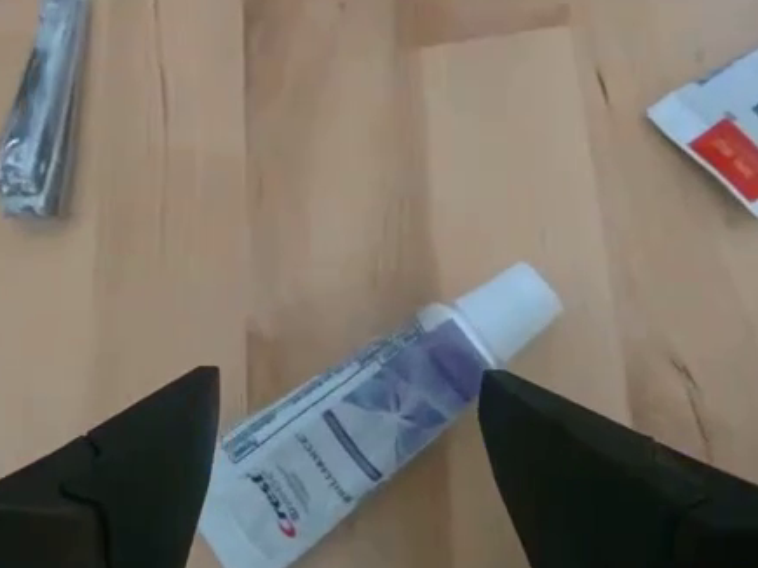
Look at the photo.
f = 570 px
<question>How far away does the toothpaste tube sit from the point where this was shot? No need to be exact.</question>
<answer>5 inches.</answer>
